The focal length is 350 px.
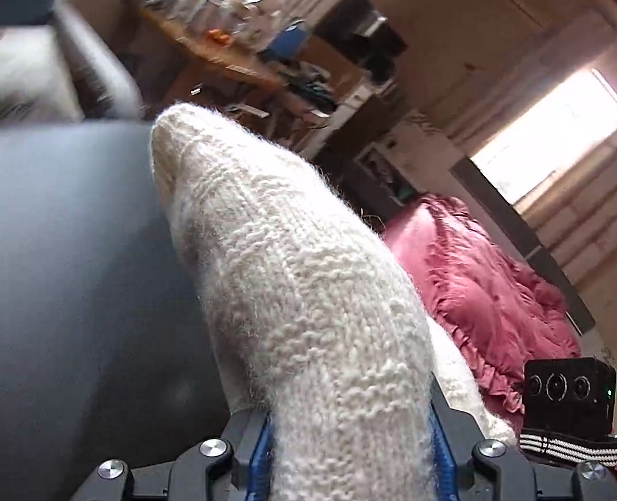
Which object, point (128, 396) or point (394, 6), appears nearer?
point (128, 396)

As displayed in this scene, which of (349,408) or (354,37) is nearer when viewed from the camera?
(349,408)

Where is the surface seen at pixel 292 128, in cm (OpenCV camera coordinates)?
(-9.9, -67.0, 187.0)

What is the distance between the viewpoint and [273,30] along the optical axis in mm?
1363

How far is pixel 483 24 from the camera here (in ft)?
7.564

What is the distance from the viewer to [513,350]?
40.23 inches

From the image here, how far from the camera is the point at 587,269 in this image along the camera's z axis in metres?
2.614

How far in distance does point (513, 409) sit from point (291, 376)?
115.5 cm

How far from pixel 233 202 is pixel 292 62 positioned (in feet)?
5.964

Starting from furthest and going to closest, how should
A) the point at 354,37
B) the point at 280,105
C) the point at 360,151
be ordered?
the point at 360,151 > the point at 354,37 > the point at 280,105

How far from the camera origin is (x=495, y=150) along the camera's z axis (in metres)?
2.722

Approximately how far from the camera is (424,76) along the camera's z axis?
2677mm

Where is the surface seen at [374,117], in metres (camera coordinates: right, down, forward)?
(0.539, -1.152, 2.865)

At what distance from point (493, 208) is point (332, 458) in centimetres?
321.9

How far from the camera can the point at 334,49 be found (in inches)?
77.22

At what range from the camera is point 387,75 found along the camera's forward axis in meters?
2.362

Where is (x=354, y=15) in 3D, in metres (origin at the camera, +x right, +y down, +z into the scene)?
(0.257, -1.609, 2.020)

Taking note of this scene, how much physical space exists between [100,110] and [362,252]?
0.629 m

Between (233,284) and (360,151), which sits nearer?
(233,284)

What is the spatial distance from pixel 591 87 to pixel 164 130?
355.1 centimetres

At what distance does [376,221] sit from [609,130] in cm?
238.5

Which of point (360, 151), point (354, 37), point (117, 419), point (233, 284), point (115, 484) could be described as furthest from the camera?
point (360, 151)

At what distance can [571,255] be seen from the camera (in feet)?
8.746
